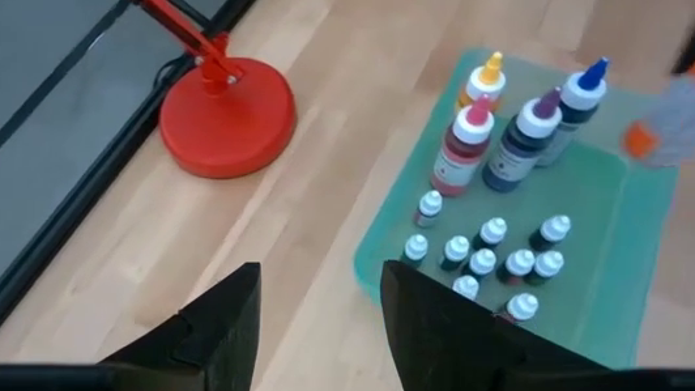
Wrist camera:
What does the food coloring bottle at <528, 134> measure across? approximately 32 mm
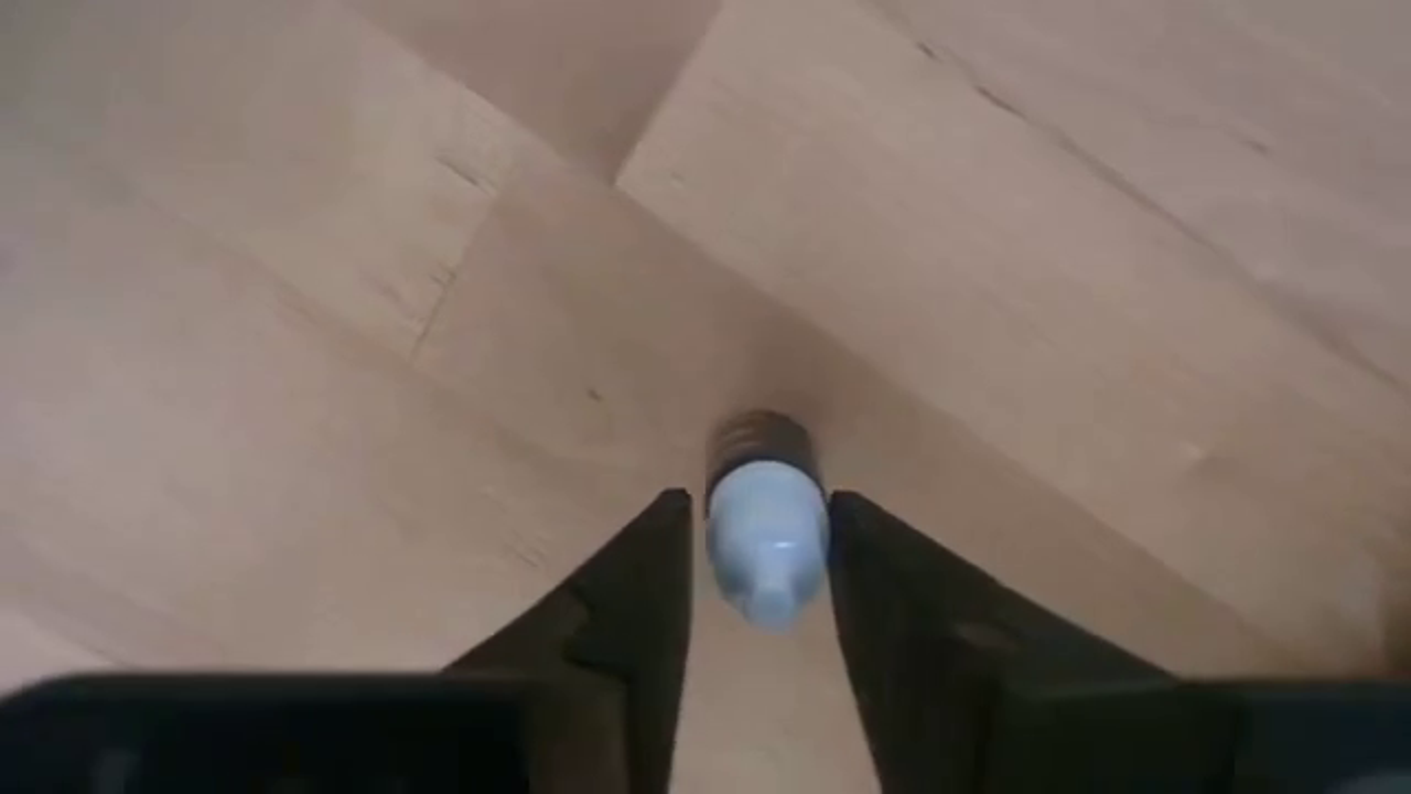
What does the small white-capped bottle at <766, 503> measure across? approximately 17 mm
